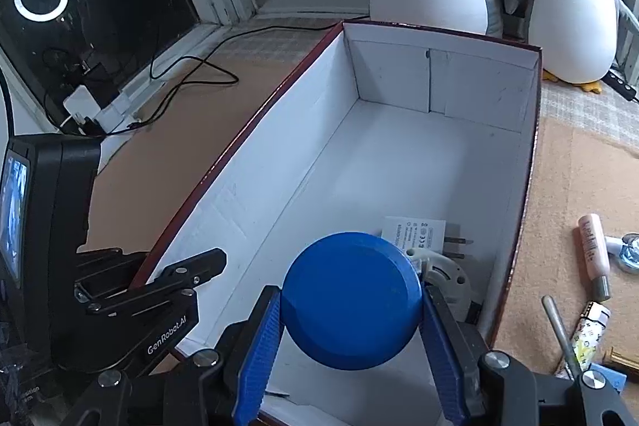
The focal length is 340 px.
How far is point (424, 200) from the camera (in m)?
0.290
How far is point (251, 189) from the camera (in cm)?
25.5
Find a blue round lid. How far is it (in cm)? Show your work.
Position in the image: (349, 292)
Edges: (281, 301), (421, 301)
Apparent size = 421 - 281 = 140 px
Real size ≈ 4.8 cm
Depth = focal length · real size / apparent size = 340 · 4.8 / 140 = 11.7 cm
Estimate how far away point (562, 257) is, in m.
0.238
